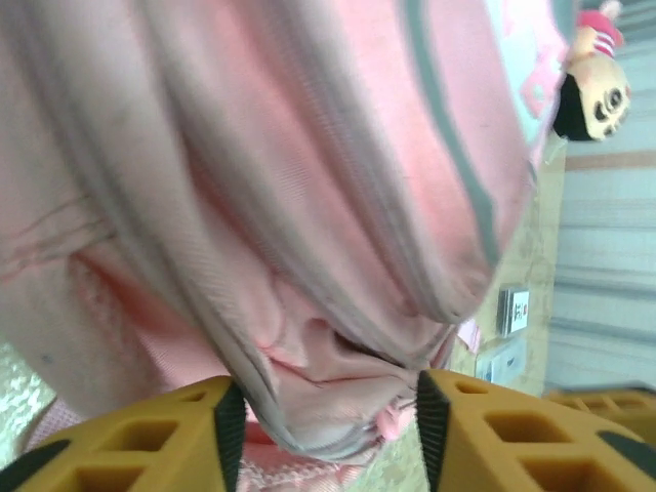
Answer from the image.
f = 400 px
Tell which is farther away: the point at (403,240) or the point at (168,26).
Answer:
the point at (403,240)
In terms of distance from the camera, does the point at (492,439) exceed the point at (639,156)?
Answer:
no
Can you see whether the point at (335,444) or the point at (224,425) is farther from the camera?
Answer:
the point at (335,444)
From the camera, how far is the point at (77,242)?
Answer:
90 mm
Please give distance of the point at (224,425) from the point at (335,444).
Answer:
54 mm
